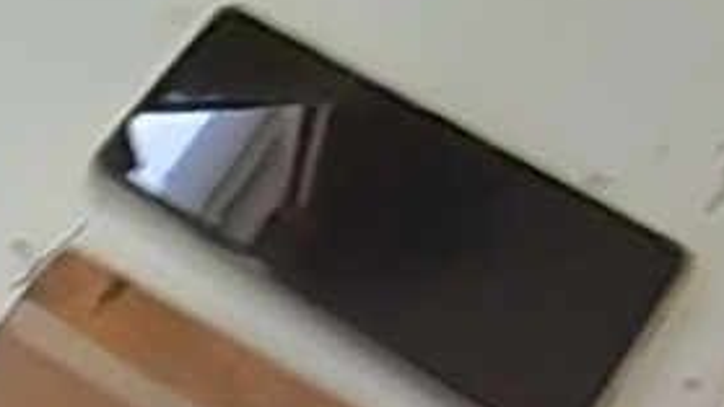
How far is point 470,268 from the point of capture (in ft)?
1.554

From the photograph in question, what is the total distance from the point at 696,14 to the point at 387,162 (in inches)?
4.51

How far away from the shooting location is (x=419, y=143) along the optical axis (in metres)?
0.488

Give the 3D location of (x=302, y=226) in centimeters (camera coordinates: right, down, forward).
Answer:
(-1.7, 0.7, 47.3)

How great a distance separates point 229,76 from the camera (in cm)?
49.5

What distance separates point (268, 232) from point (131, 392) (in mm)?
63

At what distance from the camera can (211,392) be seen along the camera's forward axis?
1.469 ft

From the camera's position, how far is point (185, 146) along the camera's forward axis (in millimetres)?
482

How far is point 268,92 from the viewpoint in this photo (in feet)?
1.616

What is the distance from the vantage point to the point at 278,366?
45.3cm

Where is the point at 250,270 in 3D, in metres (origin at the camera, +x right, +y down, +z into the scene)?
(-0.032, 0.019, 0.469)

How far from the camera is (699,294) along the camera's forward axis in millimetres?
473

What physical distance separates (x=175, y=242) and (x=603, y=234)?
0.401 feet

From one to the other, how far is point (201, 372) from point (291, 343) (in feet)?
0.088

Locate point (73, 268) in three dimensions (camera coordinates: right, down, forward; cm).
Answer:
(-8.2, 1.9, 46.3)

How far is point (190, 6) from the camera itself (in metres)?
0.527
